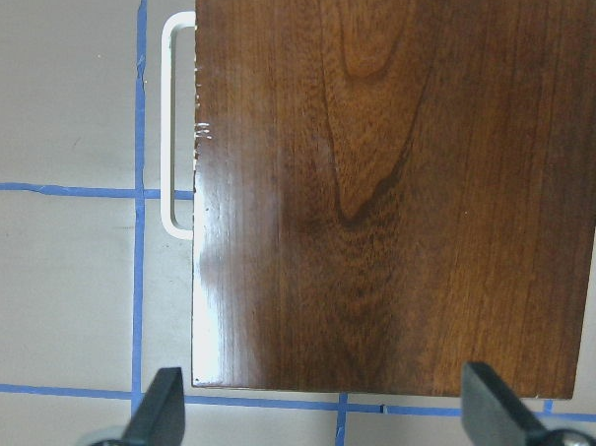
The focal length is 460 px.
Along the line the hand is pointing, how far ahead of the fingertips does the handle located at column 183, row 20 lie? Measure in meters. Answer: 0.188 meters
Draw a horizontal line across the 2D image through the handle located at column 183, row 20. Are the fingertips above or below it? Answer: below
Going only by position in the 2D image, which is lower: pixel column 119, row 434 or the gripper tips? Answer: pixel column 119, row 434
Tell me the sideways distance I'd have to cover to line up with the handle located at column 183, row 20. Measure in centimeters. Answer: 8.6 centimeters to the left
